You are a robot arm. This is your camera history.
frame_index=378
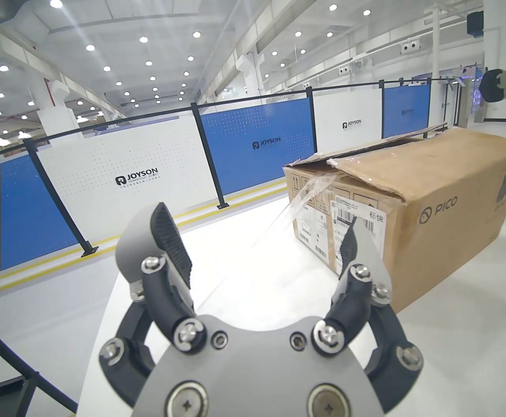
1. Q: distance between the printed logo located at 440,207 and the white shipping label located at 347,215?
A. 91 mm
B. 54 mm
A.
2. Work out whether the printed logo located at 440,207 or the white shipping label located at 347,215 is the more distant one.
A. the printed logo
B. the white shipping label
B.
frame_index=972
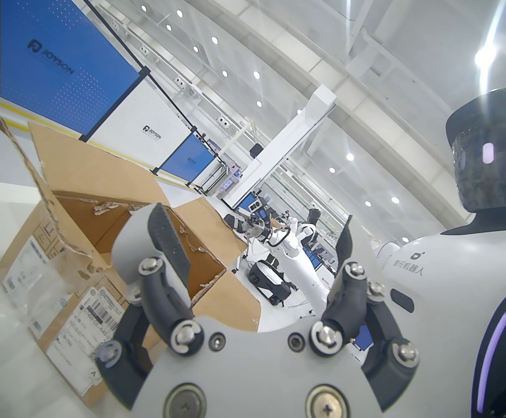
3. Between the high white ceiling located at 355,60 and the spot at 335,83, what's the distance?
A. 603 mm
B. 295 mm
A.
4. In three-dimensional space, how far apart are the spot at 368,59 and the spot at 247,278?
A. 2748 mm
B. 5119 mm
B.
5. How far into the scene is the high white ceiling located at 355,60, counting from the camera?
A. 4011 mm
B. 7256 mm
A.
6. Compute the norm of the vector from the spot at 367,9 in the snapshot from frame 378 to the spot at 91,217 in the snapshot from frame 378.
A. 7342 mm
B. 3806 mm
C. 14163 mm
A.
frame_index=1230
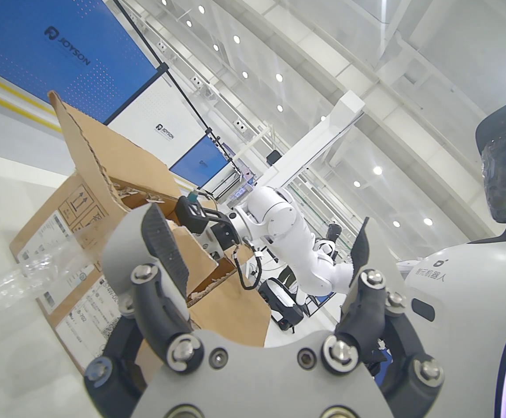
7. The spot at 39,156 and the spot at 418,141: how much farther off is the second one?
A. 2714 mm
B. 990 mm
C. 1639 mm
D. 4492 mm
A.
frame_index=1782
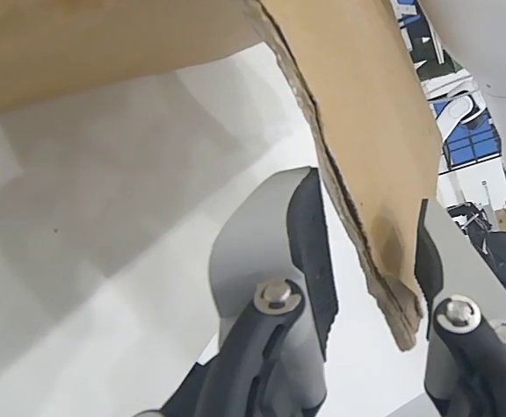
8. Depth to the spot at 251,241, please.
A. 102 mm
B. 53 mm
A.
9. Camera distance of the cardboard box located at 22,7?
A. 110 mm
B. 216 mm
A.
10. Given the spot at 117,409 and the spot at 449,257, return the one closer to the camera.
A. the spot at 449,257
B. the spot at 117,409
A.
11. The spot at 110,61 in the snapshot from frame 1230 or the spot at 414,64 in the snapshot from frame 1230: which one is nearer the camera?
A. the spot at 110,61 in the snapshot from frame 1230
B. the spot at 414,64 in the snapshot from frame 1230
A.
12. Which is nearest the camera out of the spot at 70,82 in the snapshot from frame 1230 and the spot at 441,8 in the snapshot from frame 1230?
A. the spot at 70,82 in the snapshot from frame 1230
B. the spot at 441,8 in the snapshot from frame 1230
A.
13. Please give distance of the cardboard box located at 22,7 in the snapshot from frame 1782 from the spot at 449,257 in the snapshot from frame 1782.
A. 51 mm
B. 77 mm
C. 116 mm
C.
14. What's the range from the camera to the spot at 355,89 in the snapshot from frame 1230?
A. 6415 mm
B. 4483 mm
B.
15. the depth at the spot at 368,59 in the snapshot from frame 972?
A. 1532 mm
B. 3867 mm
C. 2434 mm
B.
